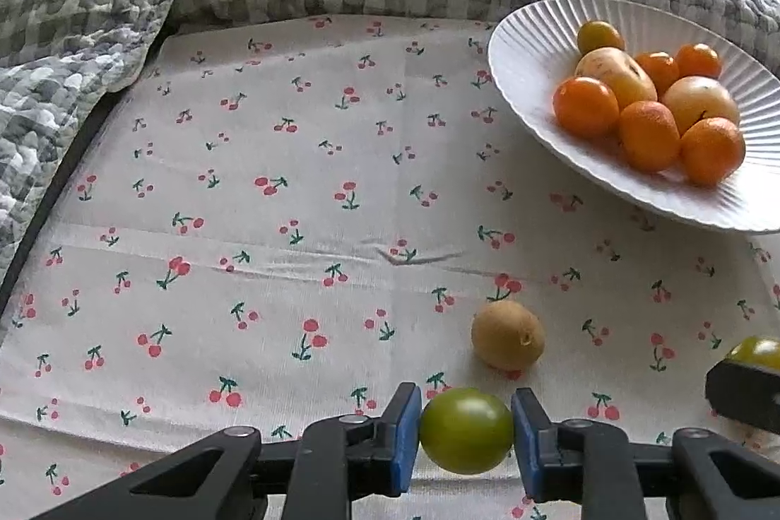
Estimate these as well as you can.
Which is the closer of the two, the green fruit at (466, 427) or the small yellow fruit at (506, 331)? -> the green fruit
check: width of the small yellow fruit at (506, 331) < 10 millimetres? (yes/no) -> no
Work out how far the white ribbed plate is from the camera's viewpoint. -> 253 millimetres
